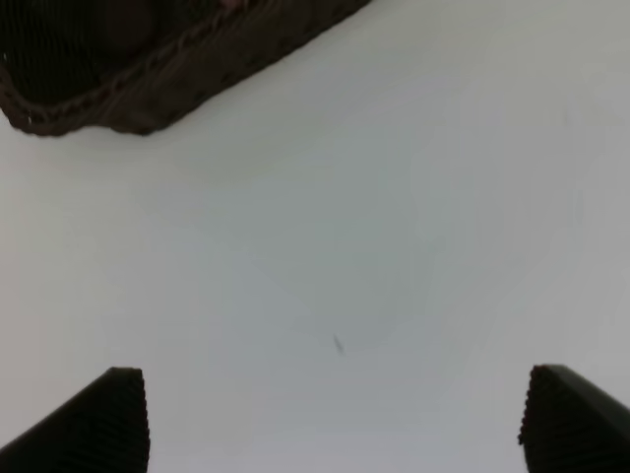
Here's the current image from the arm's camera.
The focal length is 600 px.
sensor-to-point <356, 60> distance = 42.0cm
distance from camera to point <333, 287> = 40.0cm
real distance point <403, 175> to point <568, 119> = 11.3cm
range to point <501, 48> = 41.0cm
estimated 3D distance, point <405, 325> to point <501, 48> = 19.8cm
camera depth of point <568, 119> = 39.8cm
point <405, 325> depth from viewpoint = 39.1cm
